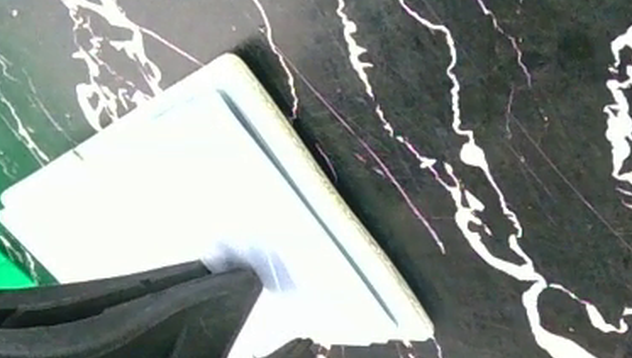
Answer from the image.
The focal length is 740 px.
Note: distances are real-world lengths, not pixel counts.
The distance of the point at 604,268 from the point at 376,143 is about 7 centimeters.
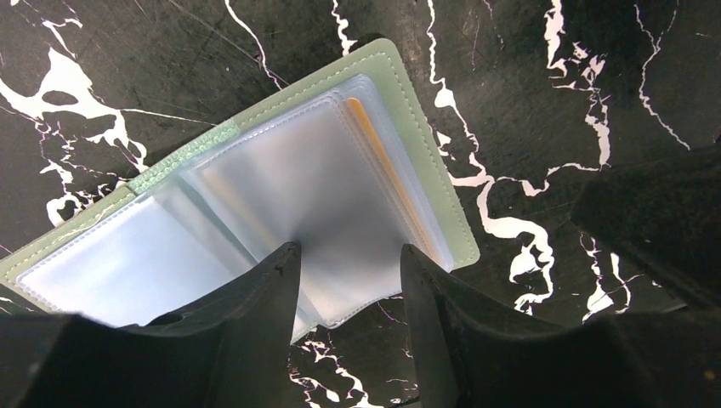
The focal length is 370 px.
The distance of the point at 254,206 from the point at 148,265 is about 5 centimeters.
